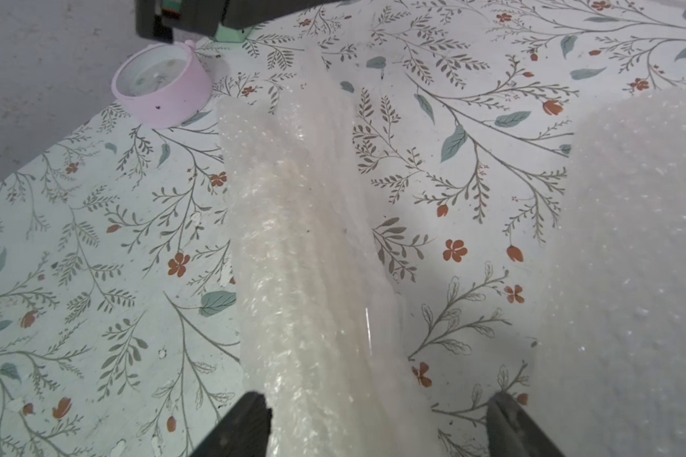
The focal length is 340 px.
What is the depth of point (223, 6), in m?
0.132
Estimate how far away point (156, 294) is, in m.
0.255
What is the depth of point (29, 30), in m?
0.355
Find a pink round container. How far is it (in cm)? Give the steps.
Position in the image: (160, 84)
Opposite edges: (126, 108), (200, 62)
Apparent span = sqrt((200 - 126)^2 + (108 - 62)^2) = 87 px
Real span ≈ 8.1 cm
Distance = focal length * real span / apparent span = 340 * 8.1 / 87 = 31.7 cm
